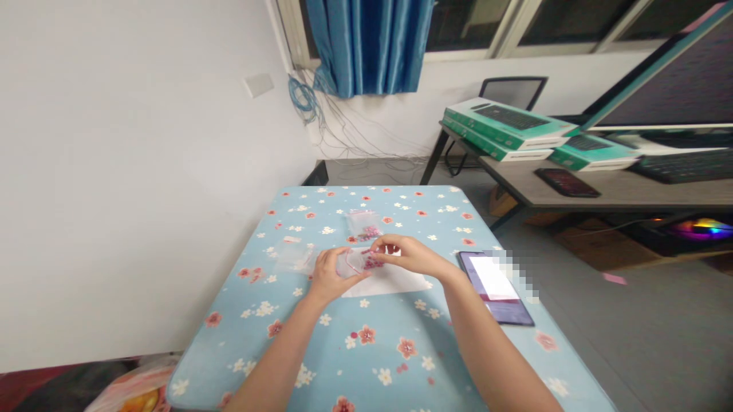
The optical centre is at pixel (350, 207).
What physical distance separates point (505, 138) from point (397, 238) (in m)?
0.643

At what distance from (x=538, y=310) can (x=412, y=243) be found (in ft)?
0.884

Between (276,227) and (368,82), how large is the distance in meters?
1.593

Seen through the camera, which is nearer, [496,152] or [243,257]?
[243,257]

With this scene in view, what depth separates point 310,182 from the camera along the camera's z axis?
1283mm

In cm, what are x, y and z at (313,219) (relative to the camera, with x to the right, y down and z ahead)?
(-10.3, 4.6, 51.3)

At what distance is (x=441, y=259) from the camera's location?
27.0cm

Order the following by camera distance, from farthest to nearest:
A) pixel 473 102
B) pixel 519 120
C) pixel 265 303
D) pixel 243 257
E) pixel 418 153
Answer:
1. pixel 418 153
2. pixel 473 102
3. pixel 519 120
4. pixel 243 257
5. pixel 265 303

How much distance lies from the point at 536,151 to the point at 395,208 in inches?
20.13

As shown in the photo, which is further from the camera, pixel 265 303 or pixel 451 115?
pixel 451 115

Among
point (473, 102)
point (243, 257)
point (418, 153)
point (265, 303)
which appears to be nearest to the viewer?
point (265, 303)

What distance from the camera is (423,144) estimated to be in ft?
6.514

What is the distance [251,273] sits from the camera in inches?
15.48

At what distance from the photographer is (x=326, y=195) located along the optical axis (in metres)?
0.587

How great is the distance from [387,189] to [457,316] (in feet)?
1.469

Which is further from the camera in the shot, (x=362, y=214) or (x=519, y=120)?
(x=519, y=120)

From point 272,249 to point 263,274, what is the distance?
0.074 meters

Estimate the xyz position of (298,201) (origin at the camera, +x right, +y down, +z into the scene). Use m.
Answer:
(-0.163, -0.026, 0.575)

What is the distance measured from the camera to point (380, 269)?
38.4 cm

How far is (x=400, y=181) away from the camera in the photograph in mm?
1666

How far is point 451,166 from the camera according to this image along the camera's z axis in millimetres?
1967

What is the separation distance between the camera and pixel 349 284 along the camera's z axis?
31.9 cm

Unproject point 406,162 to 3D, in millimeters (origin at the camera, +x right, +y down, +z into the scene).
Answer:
(623, -661, 2004)
